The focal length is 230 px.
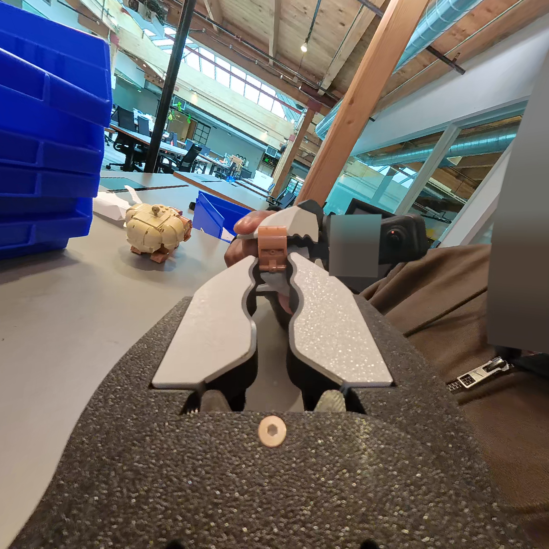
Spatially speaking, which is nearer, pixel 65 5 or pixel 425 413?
pixel 425 413

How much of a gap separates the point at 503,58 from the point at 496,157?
62.58 inches

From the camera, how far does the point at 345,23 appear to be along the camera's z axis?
3.419 meters

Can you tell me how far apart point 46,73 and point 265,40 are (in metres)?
6.481

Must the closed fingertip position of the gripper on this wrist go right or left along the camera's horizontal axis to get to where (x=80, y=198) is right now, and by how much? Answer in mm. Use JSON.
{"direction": "left", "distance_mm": 225}

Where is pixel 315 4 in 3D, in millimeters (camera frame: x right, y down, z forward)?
(599, -3921, 3340)

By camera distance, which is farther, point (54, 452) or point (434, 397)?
point (54, 452)

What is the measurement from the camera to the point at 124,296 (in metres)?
0.262

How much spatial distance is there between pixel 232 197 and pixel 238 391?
6.062 ft

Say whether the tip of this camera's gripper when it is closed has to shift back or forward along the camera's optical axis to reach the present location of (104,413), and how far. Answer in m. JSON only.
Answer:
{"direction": "back", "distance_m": 0.087}

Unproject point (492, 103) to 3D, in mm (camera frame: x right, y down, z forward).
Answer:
(1964, -1542, 2072)

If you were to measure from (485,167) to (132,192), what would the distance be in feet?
16.439

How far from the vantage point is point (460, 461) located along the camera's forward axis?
0.049 meters

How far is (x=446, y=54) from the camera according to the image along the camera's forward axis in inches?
118.57

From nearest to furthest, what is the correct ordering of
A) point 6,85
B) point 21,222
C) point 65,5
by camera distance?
1. point 6,85
2. point 21,222
3. point 65,5

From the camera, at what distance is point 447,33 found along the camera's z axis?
9.067 ft

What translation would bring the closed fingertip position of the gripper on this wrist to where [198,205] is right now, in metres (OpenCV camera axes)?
(-0.256, -0.221, 0.629)

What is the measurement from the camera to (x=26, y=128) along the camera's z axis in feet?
0.620

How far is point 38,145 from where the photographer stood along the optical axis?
19.5cm

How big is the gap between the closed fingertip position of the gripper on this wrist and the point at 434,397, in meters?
0.103

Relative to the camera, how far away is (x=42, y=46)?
0.230 meters

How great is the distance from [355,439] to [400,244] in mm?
205

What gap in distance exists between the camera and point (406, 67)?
3.611 metres

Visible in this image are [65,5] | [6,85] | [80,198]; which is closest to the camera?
[6,85]

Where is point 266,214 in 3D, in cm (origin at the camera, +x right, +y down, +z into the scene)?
(-0.6, -4.9, 18.8)

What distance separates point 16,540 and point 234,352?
50mm
